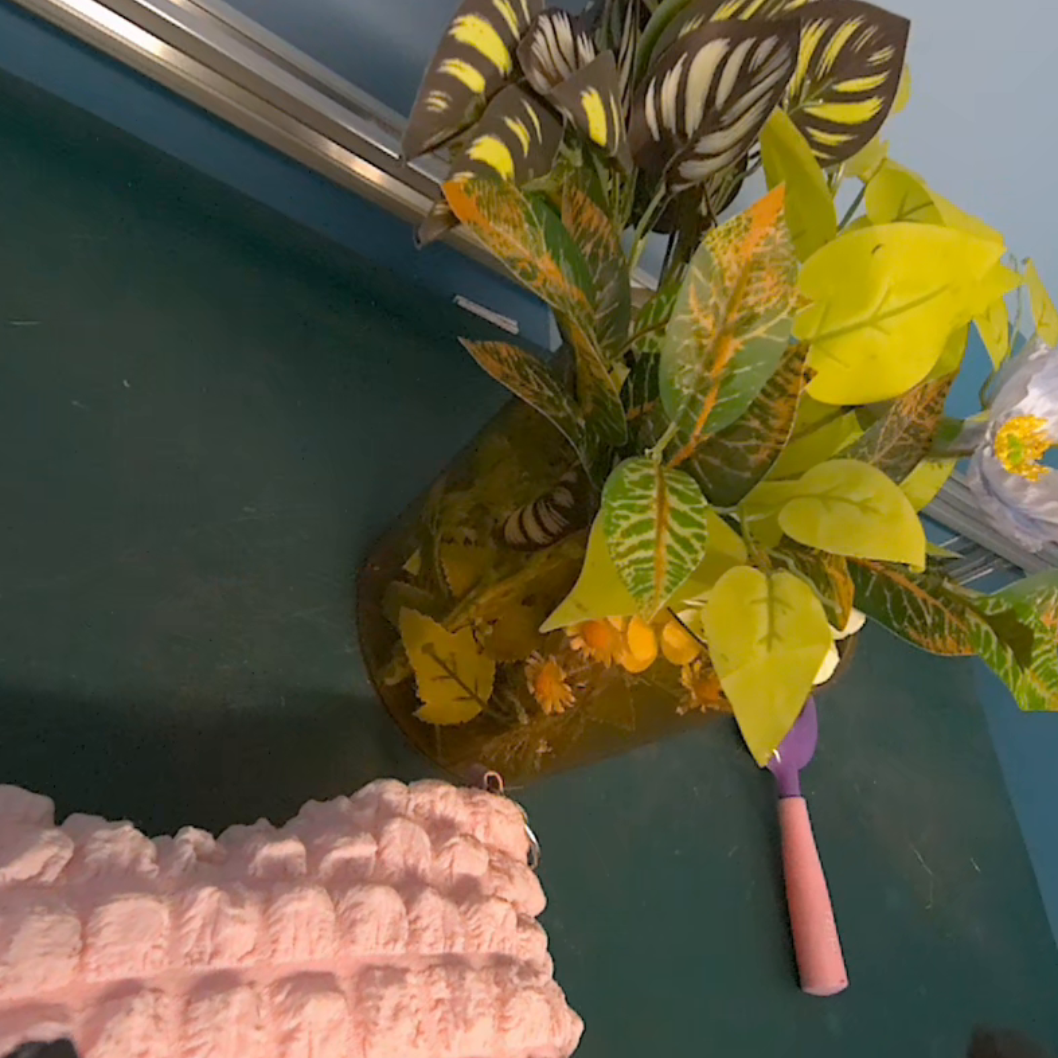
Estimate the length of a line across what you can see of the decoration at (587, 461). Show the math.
Real size ≈ 27.8 cm
Endpoints: (359, 623), (952, 203)
Size in the image = sqrt((952 - 359)^2 + (623 - 203)^2) = 727 px
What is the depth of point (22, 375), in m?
0.355
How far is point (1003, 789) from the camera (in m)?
0.763
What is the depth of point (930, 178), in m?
0.519
